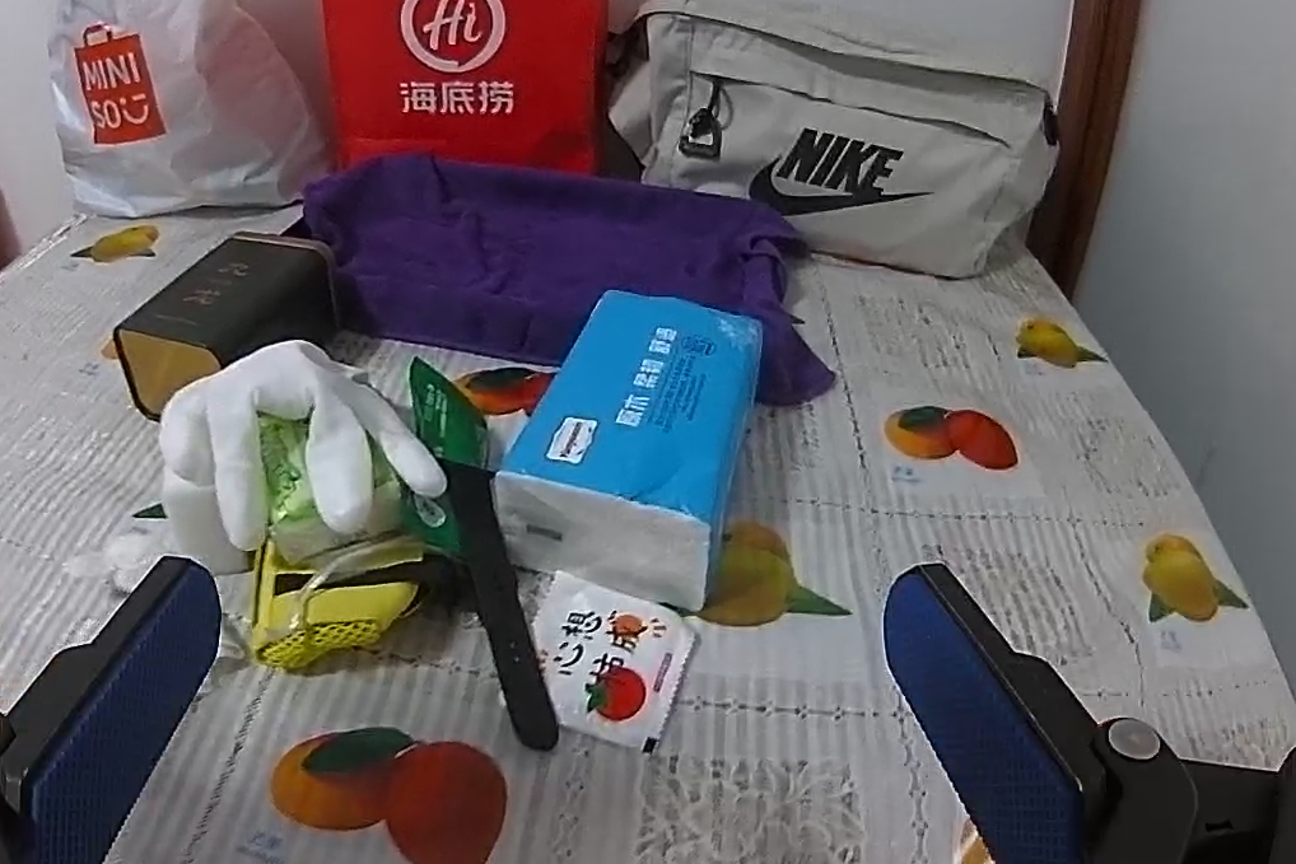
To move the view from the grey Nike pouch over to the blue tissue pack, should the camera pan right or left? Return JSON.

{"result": "left"}

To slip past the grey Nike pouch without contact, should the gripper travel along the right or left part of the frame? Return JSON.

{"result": "left"}

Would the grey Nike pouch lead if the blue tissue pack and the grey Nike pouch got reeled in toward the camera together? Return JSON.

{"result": "no"}

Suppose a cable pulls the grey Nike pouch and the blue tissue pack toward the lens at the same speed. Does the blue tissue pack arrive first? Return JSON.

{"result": "yes"}

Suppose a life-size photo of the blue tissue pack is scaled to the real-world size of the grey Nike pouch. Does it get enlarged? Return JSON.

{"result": "yes"}

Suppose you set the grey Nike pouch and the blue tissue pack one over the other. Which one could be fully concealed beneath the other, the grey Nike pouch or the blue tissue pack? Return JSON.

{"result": "the blue tissue pack"}

